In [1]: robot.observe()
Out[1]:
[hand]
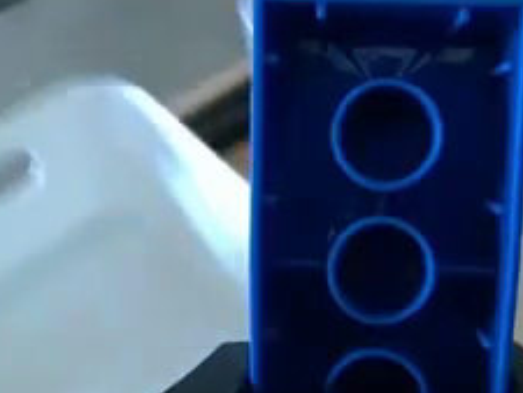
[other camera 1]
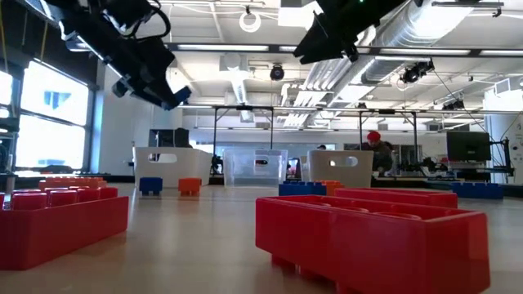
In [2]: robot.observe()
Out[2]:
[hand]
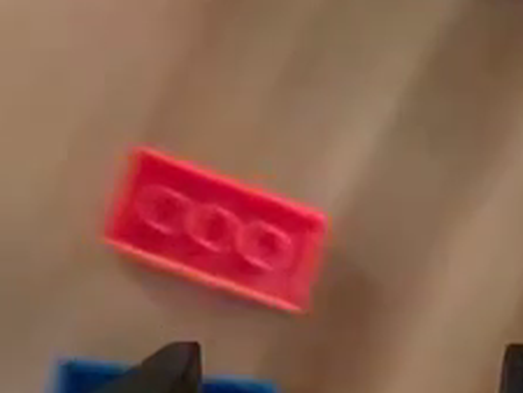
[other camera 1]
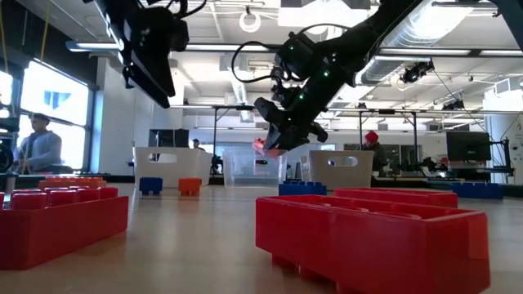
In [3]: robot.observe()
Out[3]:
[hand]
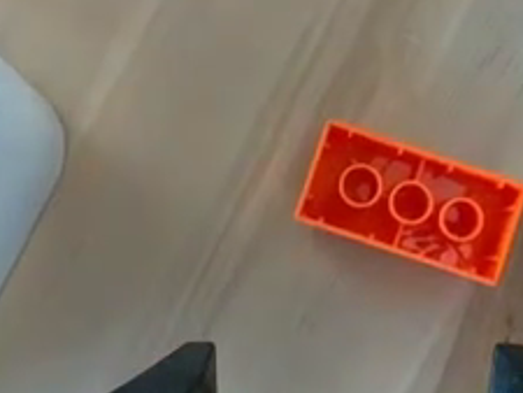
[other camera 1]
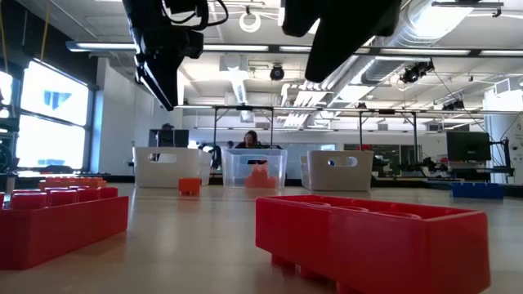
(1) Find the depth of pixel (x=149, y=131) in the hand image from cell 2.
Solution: 10.2 inches
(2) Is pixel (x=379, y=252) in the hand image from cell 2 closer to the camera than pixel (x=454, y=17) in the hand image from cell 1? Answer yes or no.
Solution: no
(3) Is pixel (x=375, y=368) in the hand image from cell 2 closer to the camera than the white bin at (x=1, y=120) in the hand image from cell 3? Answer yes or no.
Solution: no
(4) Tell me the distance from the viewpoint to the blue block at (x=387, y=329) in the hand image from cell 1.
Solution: 3.5 inches
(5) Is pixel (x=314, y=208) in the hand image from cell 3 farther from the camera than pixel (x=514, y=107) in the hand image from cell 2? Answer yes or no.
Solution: no
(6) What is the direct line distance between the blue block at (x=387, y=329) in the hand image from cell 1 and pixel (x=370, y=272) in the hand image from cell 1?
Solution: 0.3 inches
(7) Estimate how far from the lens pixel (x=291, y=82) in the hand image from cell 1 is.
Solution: 3.5 inches
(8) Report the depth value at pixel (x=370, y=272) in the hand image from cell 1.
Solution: 3.5 inches
